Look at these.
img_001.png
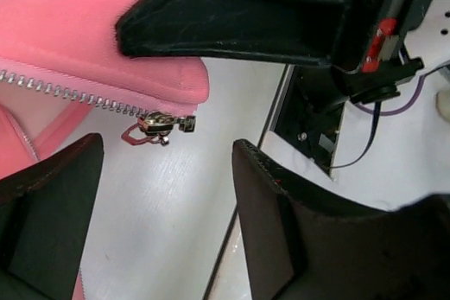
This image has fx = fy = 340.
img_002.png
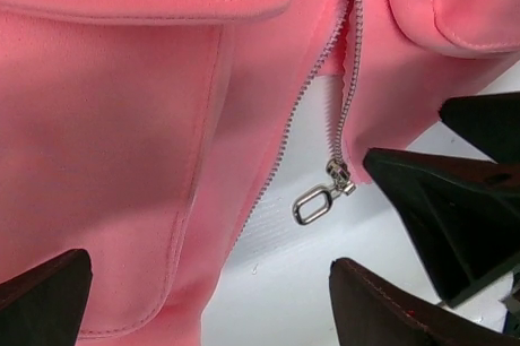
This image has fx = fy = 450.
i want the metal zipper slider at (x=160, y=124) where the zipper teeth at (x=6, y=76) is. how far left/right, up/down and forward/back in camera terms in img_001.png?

Left 0.047 meters / up 0.016 meters / back 0.025 meters.

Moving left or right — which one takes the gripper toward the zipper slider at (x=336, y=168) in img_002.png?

Right.

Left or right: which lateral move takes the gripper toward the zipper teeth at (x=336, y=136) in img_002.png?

Right.

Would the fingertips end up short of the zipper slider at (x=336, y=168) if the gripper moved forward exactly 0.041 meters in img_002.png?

Yes.

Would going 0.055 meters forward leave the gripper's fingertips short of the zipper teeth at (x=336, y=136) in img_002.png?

Yes.

